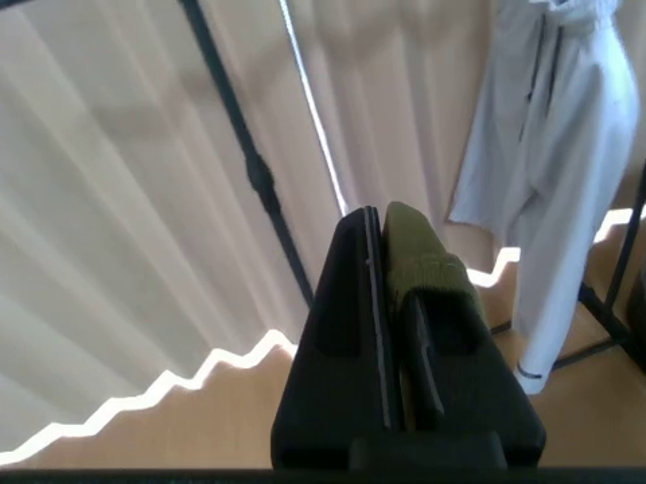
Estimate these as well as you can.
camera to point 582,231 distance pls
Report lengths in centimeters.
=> 55.4 centimeters from the camera.
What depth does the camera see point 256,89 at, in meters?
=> Maybe 0.804 meters.
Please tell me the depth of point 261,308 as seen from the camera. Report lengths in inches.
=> 47.7 inches or so.
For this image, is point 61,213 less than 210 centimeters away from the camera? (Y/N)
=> Y.
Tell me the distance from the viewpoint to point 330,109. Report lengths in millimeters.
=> Approximately 860 millimeters.
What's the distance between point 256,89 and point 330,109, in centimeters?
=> It's about 14.7 centimeters.
